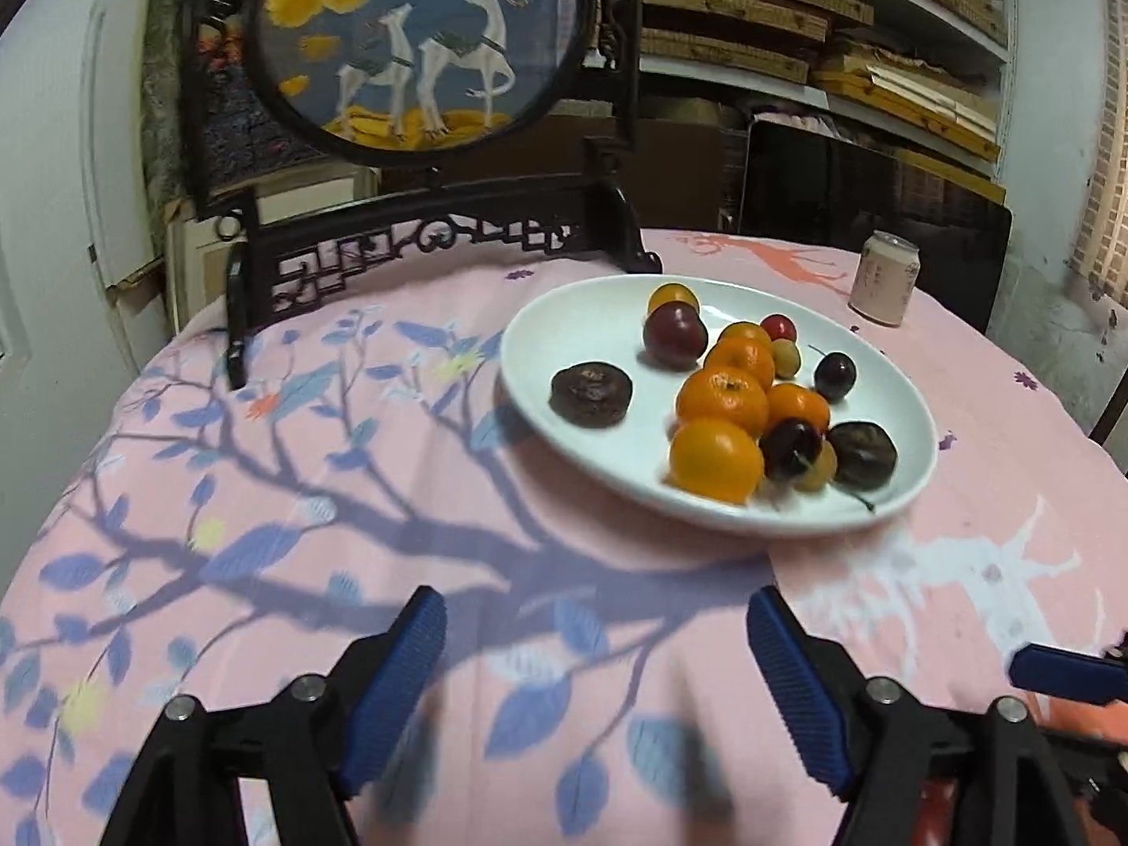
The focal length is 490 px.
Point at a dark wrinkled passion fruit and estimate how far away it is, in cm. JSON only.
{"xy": [592, 394], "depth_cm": 23.9}
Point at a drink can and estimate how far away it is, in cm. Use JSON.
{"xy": [887, 275], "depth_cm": 40.1}
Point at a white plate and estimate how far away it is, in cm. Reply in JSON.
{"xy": [592, 318], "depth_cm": 32.0}
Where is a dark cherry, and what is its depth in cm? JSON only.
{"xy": [790, 447], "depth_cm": 19.5}
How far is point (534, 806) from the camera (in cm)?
11.9
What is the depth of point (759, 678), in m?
0.16
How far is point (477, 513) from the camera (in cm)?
20.8
